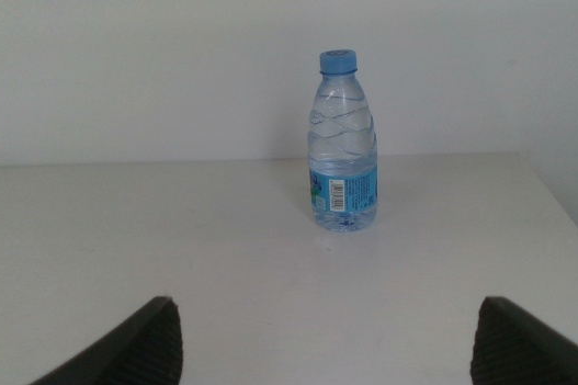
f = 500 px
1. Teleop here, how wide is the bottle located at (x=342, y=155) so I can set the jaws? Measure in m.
0.063 m.
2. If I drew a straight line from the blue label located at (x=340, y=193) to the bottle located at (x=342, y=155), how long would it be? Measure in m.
0.037 m.
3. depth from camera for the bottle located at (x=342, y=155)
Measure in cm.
45.4 cm.
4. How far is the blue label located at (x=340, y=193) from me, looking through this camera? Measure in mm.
466 mm.
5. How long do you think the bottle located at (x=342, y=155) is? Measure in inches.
6.7 in.
